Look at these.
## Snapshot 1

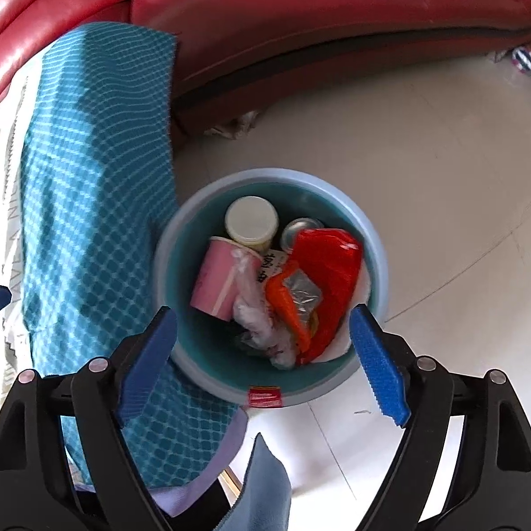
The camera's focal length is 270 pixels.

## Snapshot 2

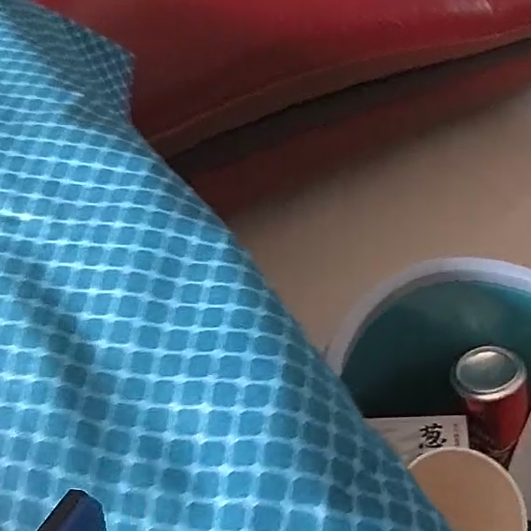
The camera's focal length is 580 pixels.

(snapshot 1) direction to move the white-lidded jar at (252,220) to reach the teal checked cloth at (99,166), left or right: left
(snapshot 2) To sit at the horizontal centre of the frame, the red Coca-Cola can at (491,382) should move left.
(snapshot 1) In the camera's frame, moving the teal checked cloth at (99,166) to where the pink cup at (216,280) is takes 10.5 cm right, 11.4 cm down and 7.7 cm forward.
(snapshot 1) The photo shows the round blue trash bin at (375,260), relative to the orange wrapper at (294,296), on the right.
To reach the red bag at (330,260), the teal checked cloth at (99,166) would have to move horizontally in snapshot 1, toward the right.
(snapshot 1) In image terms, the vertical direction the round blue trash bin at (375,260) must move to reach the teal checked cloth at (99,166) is up.
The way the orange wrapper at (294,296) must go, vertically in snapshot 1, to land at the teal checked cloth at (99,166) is up.
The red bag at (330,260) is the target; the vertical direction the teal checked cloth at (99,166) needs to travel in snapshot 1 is down.
